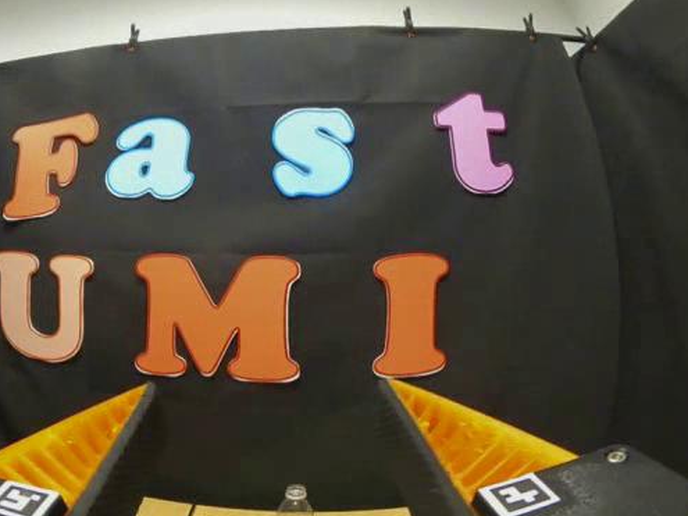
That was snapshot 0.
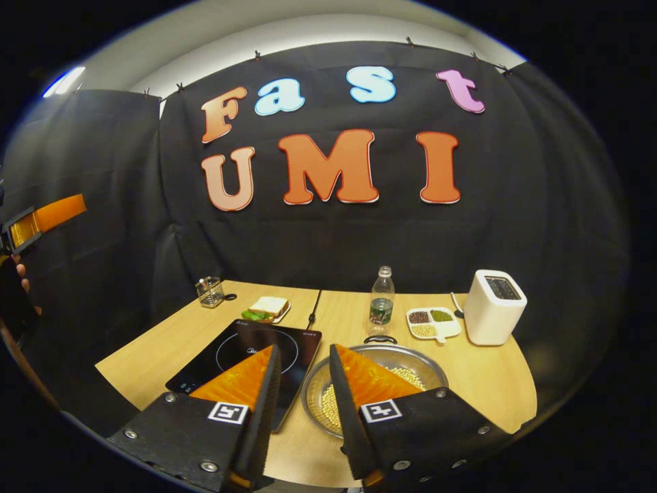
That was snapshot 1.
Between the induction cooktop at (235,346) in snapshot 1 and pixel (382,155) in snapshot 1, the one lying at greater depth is pixel (382,155) in snapshot 1.
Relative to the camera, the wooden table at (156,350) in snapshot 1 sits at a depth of 0.393 m.
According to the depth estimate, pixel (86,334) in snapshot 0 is 0.834 m from the camera.
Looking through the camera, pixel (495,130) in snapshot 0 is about 0.918 m away.
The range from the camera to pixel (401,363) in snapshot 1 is 0.370 m.
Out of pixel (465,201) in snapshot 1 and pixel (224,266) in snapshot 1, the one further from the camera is pixel (224,266) in snapshot 1.
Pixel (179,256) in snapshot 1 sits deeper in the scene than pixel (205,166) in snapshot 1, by 0.134 m.
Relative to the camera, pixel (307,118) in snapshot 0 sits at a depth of 0.893 m.
